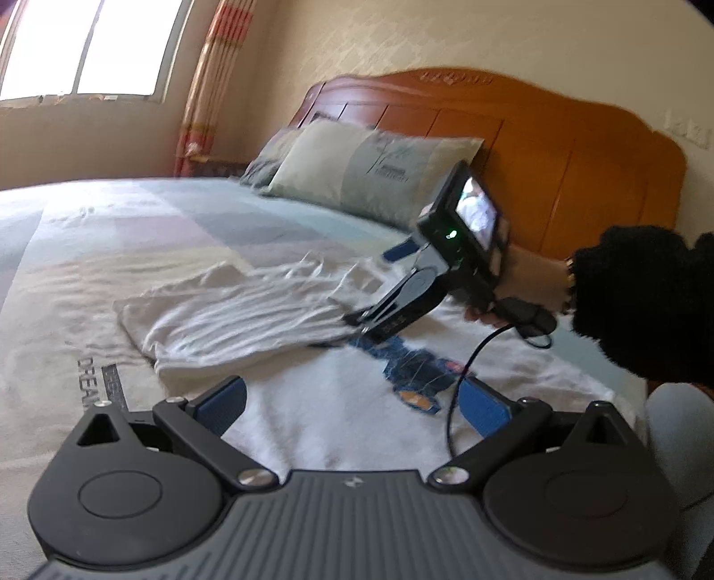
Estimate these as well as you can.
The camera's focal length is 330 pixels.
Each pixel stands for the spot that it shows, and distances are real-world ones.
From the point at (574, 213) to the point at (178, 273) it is 0.98 metres.
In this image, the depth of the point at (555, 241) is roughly 0.83 metres.
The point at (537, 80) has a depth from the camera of 0.89 metres.
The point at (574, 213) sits 0.79 metres from the camera.
